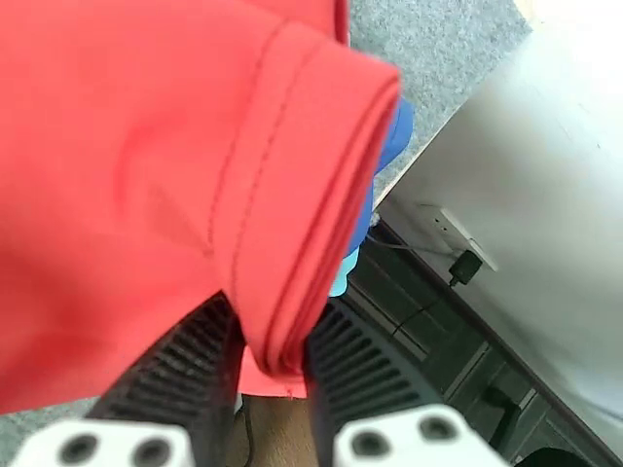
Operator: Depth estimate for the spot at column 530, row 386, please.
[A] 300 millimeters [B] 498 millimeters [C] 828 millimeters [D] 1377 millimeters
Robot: [D]
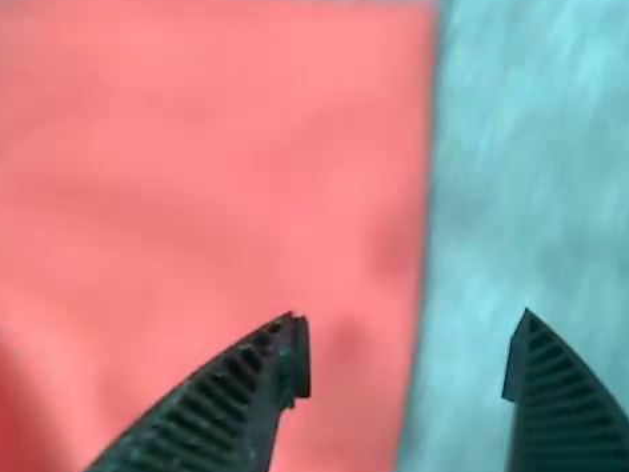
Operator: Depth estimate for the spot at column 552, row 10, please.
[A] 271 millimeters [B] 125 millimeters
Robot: [B]
